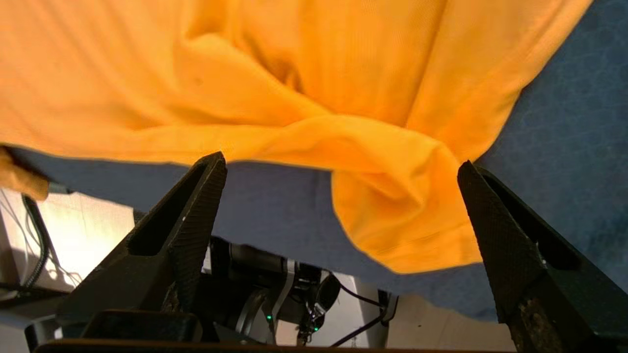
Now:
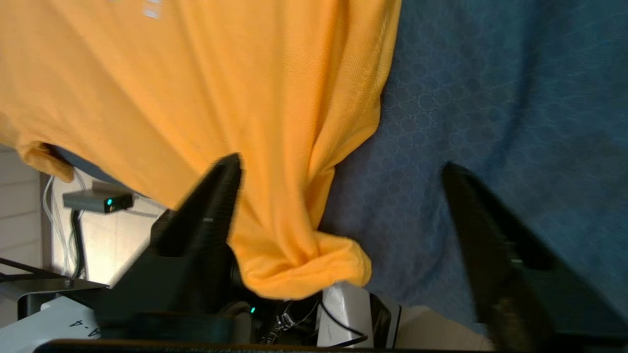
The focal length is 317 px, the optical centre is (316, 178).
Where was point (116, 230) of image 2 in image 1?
[82, 207]
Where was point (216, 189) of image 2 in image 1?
on the gripper
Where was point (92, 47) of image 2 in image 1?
[96, 74]
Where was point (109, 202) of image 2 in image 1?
hidden
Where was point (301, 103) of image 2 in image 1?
[419, 170]
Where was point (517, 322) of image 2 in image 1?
on the gripper
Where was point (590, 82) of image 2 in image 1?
out of view
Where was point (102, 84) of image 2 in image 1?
[116, 119]
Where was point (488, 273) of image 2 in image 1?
on the gripper
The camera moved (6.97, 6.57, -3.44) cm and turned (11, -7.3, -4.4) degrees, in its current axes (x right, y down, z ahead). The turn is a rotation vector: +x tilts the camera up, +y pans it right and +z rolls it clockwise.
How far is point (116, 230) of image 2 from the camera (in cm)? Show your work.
Match in image 1: (82, 207)
Lens distortion: small
Corrected for the turn = (82, 207) rotated by (-11, 7.3, 4.4) degrees = (130, 249)
Parallax in y = 249 - 230 = 19 px
Pixels from centre = 249 - 178 = 71 px
Depth = (focal length × move down - pixels from centre × move ahead) / parallax = (317 × 6.57 - 71 × (-3.44)) / 19 = (2082.69 - (-244.24)) / 19 = 2326.93 / 19 = 122.5 cm
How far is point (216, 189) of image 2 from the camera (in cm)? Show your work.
Match in image 1: it moves with the camera, so can't triangulate
Estimated depth ≈ 9.9 cm
